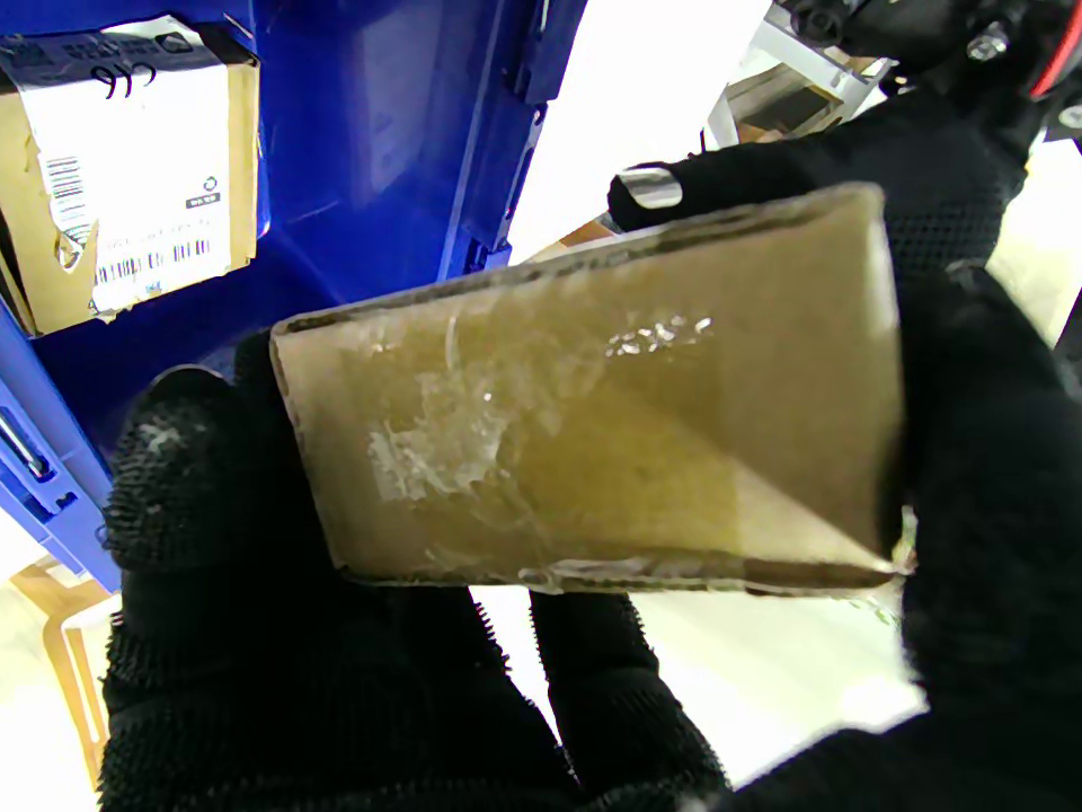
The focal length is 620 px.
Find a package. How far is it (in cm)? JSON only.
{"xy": [596, 418], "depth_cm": 7.6}
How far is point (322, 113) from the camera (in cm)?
28.6
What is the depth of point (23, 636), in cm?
48.4
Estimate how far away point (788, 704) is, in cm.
70.7
